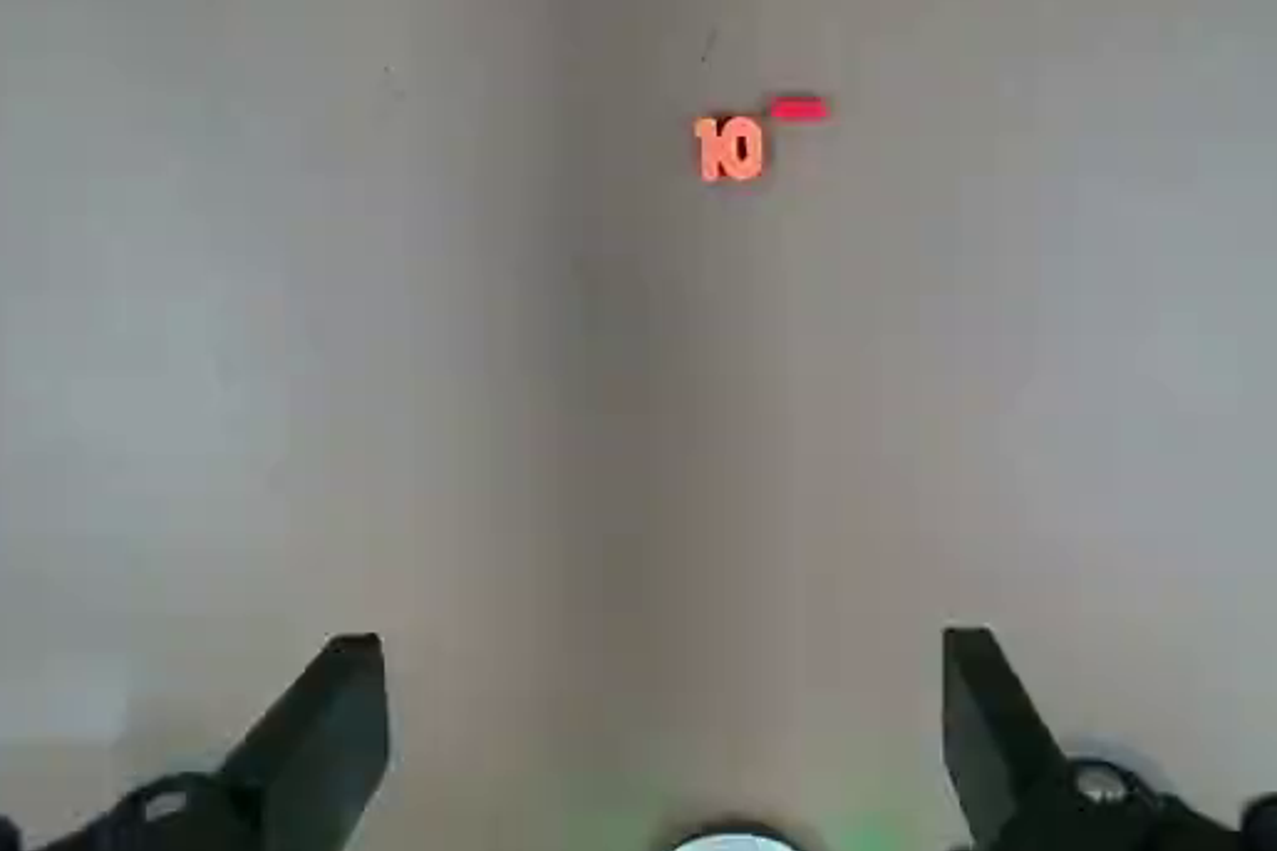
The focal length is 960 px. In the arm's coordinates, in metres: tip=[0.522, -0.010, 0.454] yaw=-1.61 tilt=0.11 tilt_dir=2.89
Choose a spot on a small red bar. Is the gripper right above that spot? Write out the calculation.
Small red bar: at (797, 107)
Spot straight below the gripper: (730, 223)
Gap right in the image ~ 0.039 m
Gap up in the image ~ 0.070 m
Image right, in the arm's axes = (cos(yaw), sin(yaw)) = (cos(-1.61), sin(-1.61)) = (-0.039, -0.999)
Image up, in the arm's axes = (-sin(yaw), cos(yaw)) = (0.999, -0.039)
Move = gap right * image right + gap up * image up = 0.039 * (-0.039, -0.999) + 0.070 * (0.999, -0.039) = (0.068, -0.042) m
New position = tip + move = (0.522, -0.010) + (0.068, -0.042) = (0.590, -0.052) m
Distance to move = sqrt(0.068**2 + (-0.042)**2) = 0.080 m
Lined up (within 0.02 m)? 0.080 >= 0.02, so no
